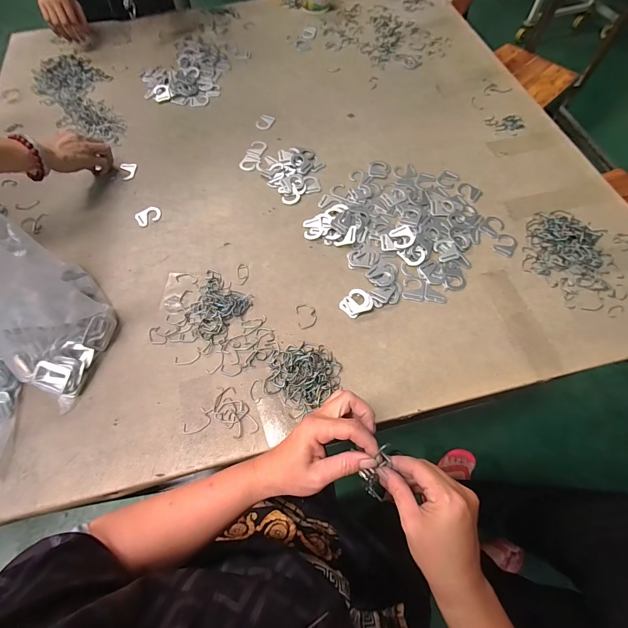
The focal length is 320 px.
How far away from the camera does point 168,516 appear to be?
30.7cm

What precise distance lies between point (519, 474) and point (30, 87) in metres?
1.864

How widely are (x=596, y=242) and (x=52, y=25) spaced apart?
1.347 metres

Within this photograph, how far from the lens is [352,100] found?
742 mm

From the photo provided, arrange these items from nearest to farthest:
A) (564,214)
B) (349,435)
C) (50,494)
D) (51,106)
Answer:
(349,435) < (50,494) < (564,214) < (51,106)

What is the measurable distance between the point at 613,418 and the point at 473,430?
510 millimetres

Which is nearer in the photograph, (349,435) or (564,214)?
(349,435)

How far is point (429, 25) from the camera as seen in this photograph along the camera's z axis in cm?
88.1

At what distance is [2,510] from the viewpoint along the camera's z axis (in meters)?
0.402

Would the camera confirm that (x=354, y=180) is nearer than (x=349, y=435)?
No

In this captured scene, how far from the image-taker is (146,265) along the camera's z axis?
1.817ft

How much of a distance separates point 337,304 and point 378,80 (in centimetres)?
62.2

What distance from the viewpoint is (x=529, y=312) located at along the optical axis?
0.499 meters

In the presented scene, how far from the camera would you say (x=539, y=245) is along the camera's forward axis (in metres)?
0.549

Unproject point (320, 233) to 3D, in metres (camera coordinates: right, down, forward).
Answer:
(0.011, -0.144, 0.570)

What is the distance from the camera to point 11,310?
1.300 ft

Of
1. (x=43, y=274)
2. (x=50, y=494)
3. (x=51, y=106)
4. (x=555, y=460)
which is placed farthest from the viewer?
(x=555, y=460)

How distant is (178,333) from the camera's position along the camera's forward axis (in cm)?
50.0

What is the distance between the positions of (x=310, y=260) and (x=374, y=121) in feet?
1.289

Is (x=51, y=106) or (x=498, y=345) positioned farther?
(x=51, y=106)

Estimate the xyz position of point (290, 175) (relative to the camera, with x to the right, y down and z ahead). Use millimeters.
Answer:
(-47, -272, 627)

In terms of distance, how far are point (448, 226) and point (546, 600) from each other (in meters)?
0.712

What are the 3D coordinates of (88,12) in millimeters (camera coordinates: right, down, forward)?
(-648, -864, 914)
